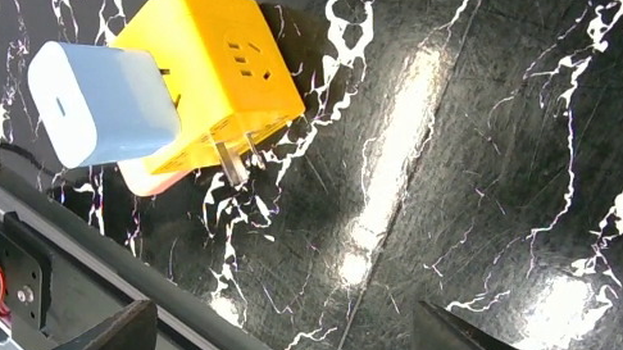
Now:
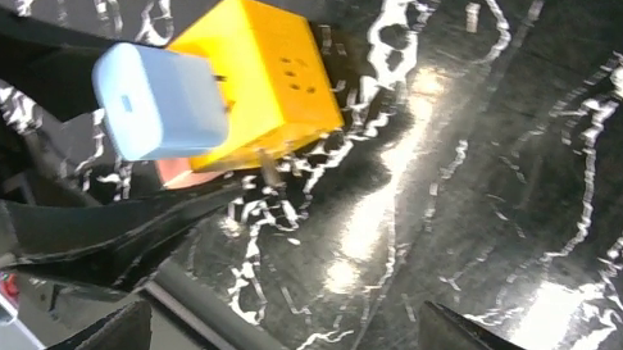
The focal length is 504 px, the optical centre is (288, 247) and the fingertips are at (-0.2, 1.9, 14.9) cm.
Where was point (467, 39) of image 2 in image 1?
[425, 3]
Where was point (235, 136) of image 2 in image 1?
[185, 131]
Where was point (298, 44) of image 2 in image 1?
[247, 28]
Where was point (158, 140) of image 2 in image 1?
[94, 142]
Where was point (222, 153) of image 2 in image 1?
[175, 150]
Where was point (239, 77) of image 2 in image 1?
[182, 68]
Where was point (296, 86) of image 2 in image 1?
[248, 72]
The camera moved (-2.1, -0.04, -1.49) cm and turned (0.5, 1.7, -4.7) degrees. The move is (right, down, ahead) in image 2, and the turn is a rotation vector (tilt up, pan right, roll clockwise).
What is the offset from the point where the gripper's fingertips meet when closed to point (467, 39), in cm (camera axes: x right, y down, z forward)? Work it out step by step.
In image 1: (425, 3)
Lens distortion: small
Corrected for the turn = (425, 3) rotated by (-0.5, -1.7, 4.7) degrees = (428, 22)
Disparity in x = 428 - 467 = -39 px
Pixels from centre = 428 - 288 = 140 px
Depth = (focal length × move right - pixels from centre × move ahead) / disparity = (504 × (-2.1) - 140 × (-1.49)) / (-39) = (-1058.4 - (-208.6)) / (-39) = -849.8 / (-39) = 21.8 cm
Right of the camera = (x - centre x) × depth / focal length = (467 - 288) × 21.8 / 504 = 7.7 cm
Down from the camera = (y - centre y) × depth / focal length = (39 - 247) × 21.8 / 504 = -9.0 cm
From the fingertips = (right, down, depth) - fingertips = (7.7, -9.0, 21.8) - (-0.2, 1.9, 14.9) = (7.9, -10.9, 6.9) cm
If I closed now, would that point be between the fingertips? no
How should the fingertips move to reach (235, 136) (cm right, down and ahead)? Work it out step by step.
In image 1: (185, 131)
Lens distortion: small
Corrected for the turn = (185, 131) rotated by (-0.5, -1.7, 4.7) degrees = (179, 126)
Disparity in x = 179 - 235 = -56 px
Pixels from centre = 179 - 288 = -109 px
Depth = (focal length × move right - pixels from centre × move ahead) / disparity = (504 × (-2.1) - (-109) × (-1.49)) / (-56) = (-1058.4 - 162.41) / (-56) = -1220.81 / (-56) = 21.8 cm
Right of the camera = (x - centre x) × depth / focal length = (235 - 288) × 21.8 / 504 = -2.3 cm
Down from the camera = (y - centre y) × depth / focal length = (136 - 247) × 21.8 / 504 = -4.8 cm
From the fingertips = (right, down, depth) - fingertips = (-2.3, -4.8, 21.8) - (-0.2, 1.9, 14.9) = (-2.1, -6.7, 6.9) cm
If I closed now, would that point be between the fingertips? no
